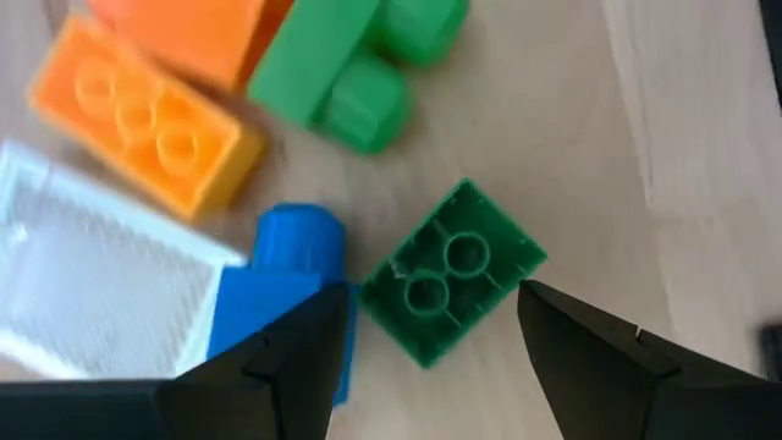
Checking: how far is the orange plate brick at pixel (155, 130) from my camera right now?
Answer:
~118 millimetres
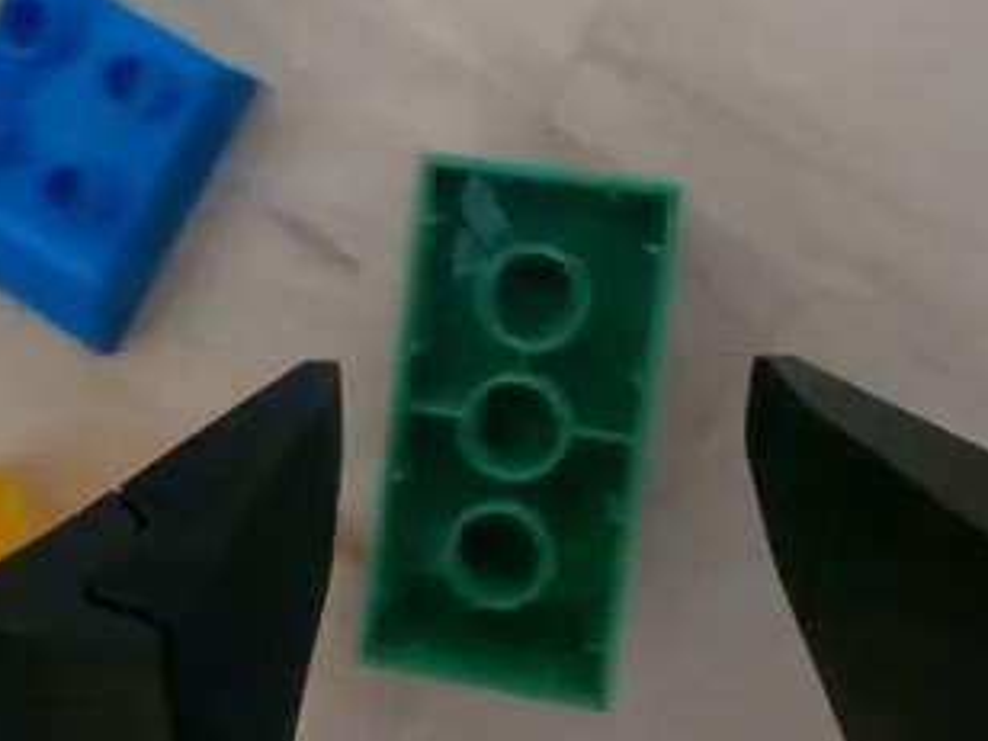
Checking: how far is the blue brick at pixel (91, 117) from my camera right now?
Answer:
~136 millimetres
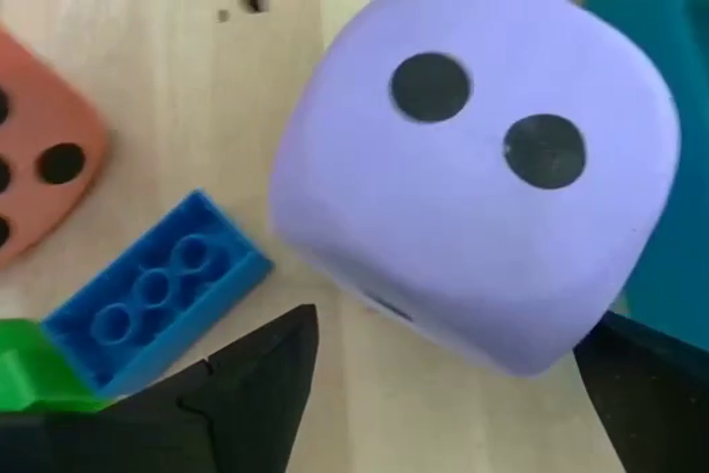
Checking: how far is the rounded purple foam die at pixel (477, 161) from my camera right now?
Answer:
~80 millimetres
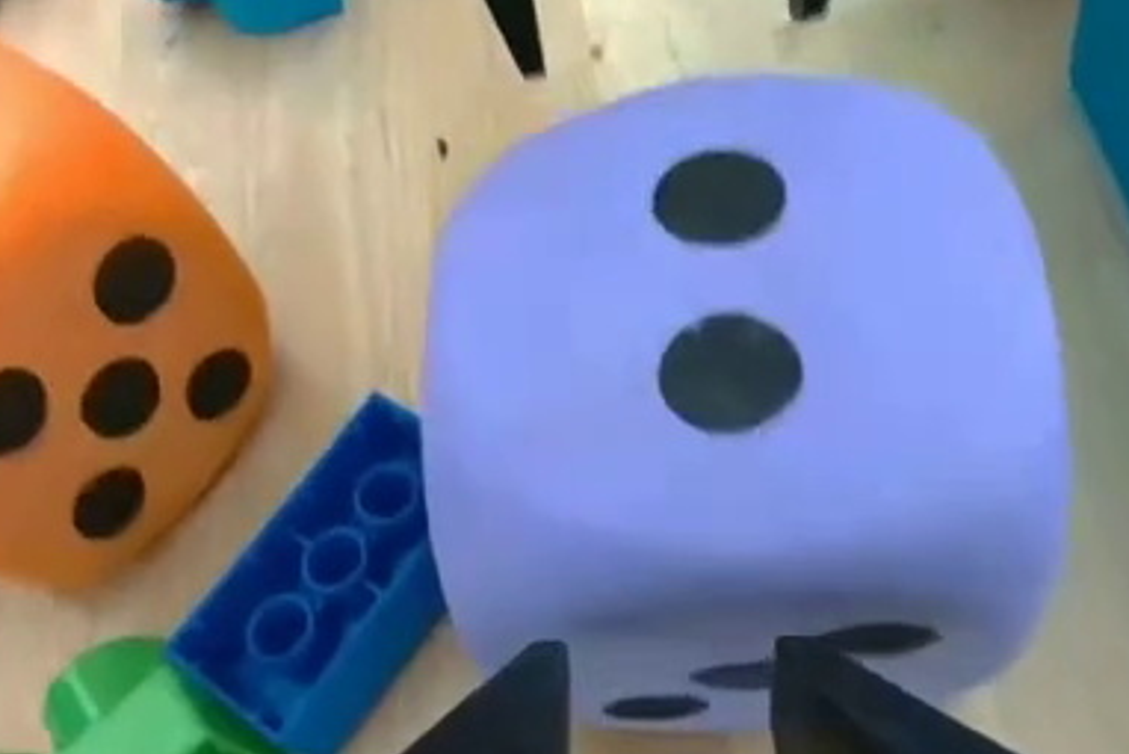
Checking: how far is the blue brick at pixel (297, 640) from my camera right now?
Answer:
~180 millimetres
